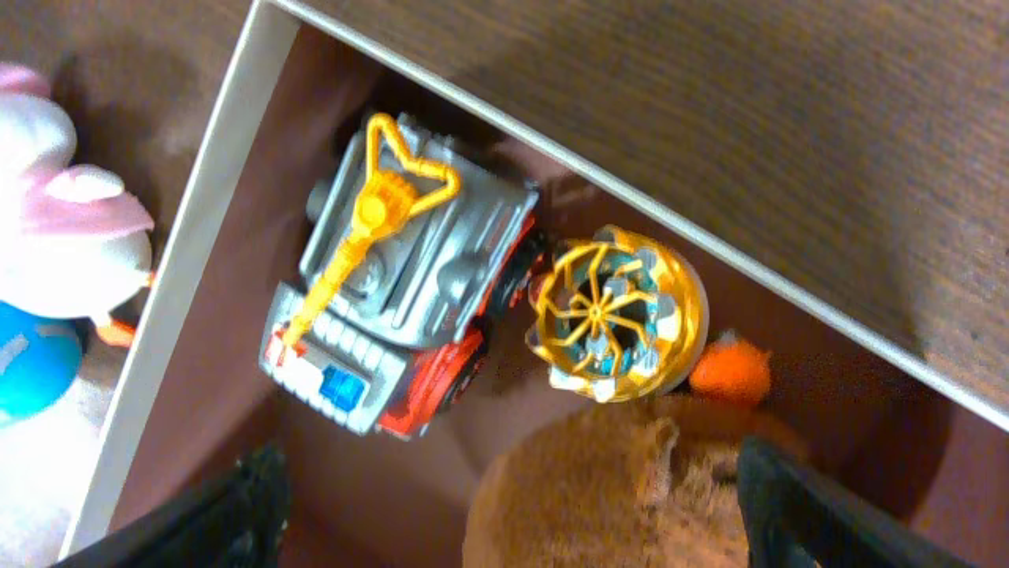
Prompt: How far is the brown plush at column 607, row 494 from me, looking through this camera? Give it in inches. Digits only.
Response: 5.4

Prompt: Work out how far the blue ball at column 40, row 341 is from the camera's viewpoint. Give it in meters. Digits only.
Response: 0.217

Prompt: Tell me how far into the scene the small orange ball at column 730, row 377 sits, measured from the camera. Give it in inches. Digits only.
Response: 5.9

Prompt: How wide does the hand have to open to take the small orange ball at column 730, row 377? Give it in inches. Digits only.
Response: 0.8

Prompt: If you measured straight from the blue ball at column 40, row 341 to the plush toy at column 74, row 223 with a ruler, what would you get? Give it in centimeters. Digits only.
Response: 6.3

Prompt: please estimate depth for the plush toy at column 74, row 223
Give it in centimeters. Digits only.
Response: 19.4

